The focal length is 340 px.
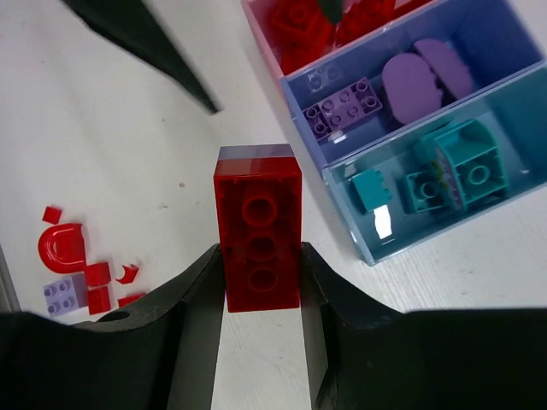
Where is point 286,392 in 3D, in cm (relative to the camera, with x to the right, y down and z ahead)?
(1.0, 16.3, 29.6)

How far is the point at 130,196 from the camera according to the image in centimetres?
33.7

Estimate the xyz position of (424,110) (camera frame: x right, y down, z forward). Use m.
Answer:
(0.119, -0.077, 0.267)

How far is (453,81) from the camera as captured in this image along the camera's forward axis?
0.266 meters

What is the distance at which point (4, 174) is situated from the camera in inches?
14.26

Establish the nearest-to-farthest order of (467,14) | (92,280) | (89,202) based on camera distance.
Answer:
(467,14)
(92,280)
(89,202)

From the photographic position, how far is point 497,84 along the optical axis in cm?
22.7

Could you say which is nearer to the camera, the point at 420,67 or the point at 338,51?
the point at 338,51

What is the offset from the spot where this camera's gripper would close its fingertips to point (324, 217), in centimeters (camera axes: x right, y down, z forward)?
(5.0, -1.0, 15.8)

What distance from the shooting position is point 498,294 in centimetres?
27.9

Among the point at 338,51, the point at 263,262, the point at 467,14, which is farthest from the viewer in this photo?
the point at 467,14

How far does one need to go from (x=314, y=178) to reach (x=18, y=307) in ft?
1.079

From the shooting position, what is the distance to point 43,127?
0.361 meters

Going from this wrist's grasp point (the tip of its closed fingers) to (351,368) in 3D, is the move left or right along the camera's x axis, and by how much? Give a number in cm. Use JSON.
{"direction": "right", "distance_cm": 1.8}

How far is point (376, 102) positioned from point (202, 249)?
8.07 inches

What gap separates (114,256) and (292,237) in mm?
265

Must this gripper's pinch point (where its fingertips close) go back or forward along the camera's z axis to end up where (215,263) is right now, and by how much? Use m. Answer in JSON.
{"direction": "back", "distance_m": 0.029}

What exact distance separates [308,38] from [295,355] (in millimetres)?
268

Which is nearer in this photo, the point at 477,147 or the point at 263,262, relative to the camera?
the point at 263,262

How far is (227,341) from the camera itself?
30.6 centimetres

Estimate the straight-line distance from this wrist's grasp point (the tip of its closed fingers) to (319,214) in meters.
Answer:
0.165

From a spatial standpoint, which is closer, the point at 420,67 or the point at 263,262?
the point at 263,262

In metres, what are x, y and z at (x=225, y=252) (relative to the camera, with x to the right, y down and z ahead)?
(-0.019, 0.017, 0.132)

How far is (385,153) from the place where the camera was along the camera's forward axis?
0.872 feet

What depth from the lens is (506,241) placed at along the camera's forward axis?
282mm

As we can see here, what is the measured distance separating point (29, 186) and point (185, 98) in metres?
0.194

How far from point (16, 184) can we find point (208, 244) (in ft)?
0.743
